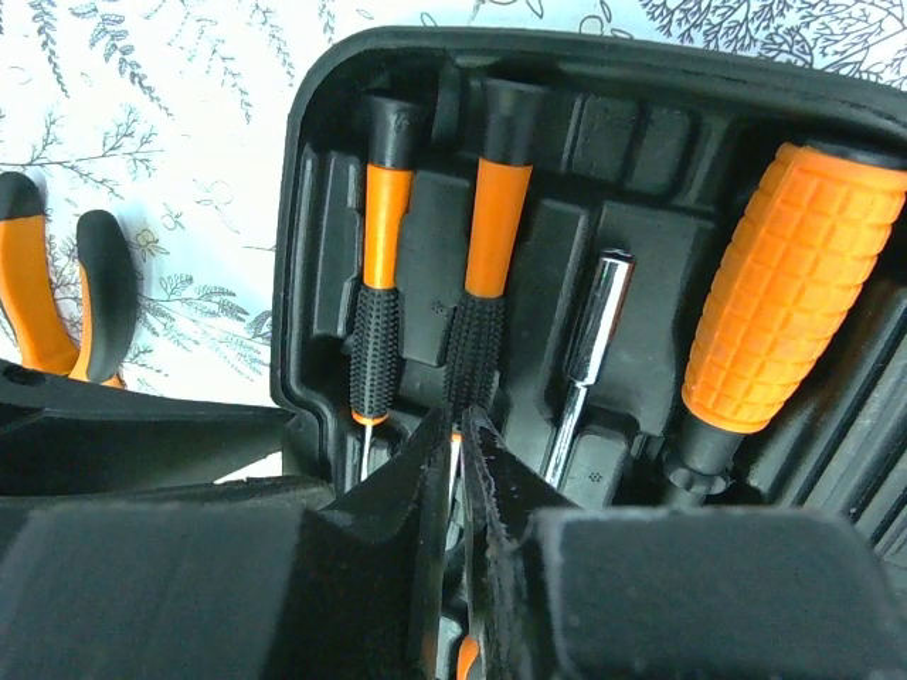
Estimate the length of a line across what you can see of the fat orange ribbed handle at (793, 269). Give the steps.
Actual span ≈ 5.9 cm
Endpoints: (715, 425), (848, 161)
Span in the image = sqrt((848 - 715)^2 + (425 - 161)^2) = 296 px
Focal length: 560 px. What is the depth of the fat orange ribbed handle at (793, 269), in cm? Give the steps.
Depth = focal length * actual span / span in the image = 560 * 5.9 / 296 = 11.2 cm
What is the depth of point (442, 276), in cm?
14.1
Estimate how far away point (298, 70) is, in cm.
15.5
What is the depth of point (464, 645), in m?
0.194
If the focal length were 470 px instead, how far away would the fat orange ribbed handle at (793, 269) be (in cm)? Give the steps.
Depth = focal length * actual span / span in the image = 470 * 5.9 / 296 = 9.4 cm
